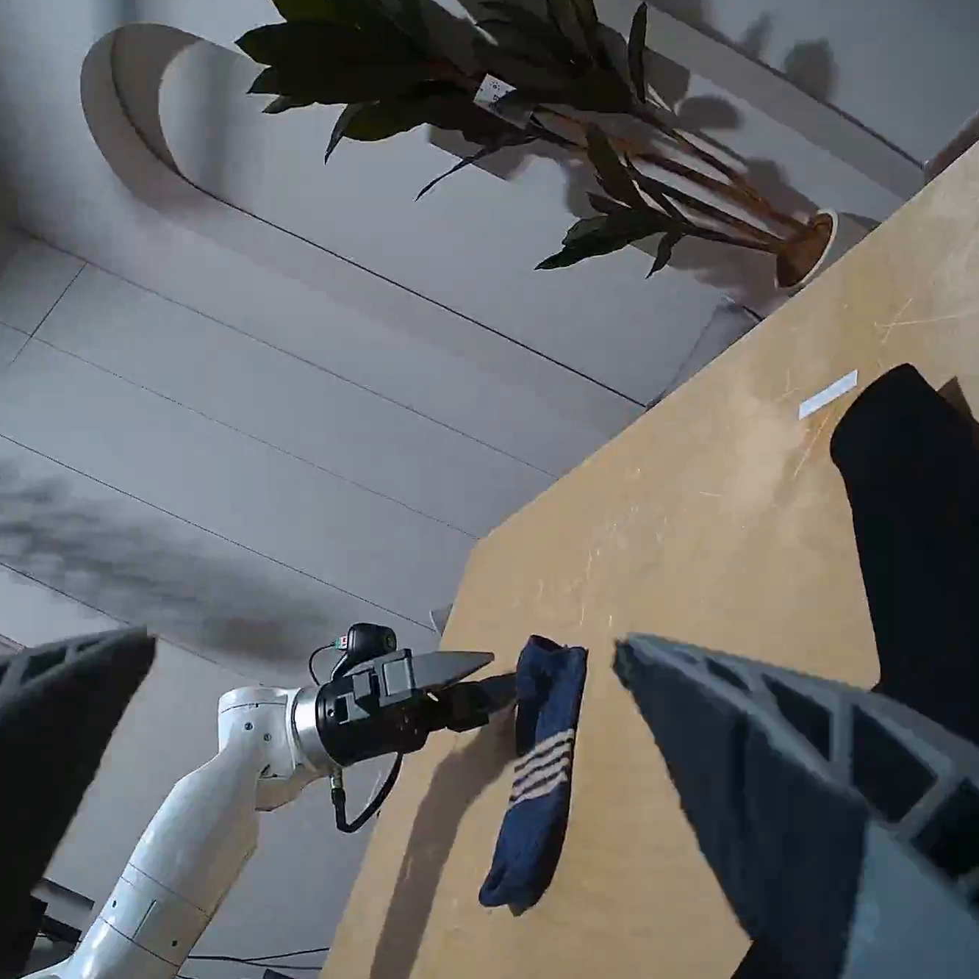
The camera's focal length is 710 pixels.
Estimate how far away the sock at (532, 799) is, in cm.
48.9
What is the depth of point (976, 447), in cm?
24.6
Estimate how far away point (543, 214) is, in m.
2.116
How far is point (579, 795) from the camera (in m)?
0.442
